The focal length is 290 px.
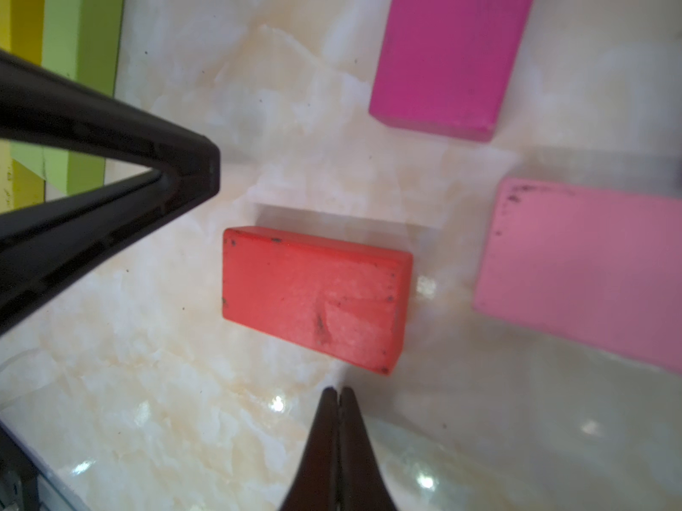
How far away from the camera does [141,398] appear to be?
158 mm

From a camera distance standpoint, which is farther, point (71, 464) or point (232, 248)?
point (71, 464)

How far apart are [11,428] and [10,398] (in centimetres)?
2.7

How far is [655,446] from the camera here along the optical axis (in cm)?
6.8

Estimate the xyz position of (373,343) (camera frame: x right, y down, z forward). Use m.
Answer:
(0.009, 0.022, 0.076)

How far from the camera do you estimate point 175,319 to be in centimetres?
13.8

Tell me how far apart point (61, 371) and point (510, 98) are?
28.4cm

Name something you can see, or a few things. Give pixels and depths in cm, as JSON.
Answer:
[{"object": "shiny table", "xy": [191, 424], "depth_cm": 14.2}]

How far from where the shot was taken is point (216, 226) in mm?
119

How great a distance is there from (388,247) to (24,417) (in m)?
0.327

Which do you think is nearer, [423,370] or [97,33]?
[423,370]

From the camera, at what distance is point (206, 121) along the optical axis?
11.4cm

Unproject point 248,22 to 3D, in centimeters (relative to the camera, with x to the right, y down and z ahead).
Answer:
(-3.3, -7.8, 10.1)

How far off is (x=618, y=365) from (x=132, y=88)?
0.199 metres

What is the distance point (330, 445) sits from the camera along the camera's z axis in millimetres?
71

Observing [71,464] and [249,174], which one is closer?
[249,174]

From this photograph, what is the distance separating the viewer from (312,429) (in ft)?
0.252

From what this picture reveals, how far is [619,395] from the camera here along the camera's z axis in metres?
0.070
